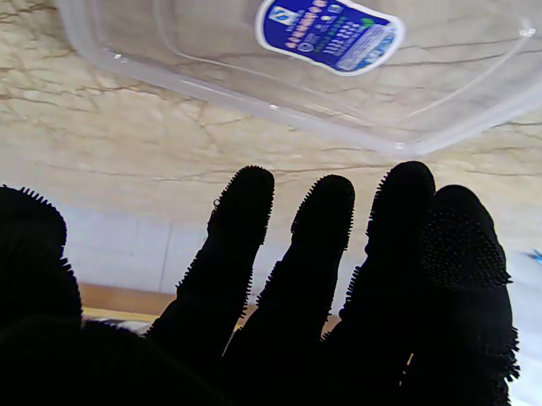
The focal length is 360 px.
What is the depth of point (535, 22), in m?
0.134
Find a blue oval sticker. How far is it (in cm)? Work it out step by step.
Location: (329, 27)
Edge pixels: (262, 2), (389, 57)
Size in pixels = √((389 - 262)² + (57 - 2)²) = 138 px
Actual size ≈ 6.2 cm
Depth = focal length · actual size / size in pixels = 360 · 6.2 / 138 = 16.2 cm
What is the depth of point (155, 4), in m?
0.151
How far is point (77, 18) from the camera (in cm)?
16.5
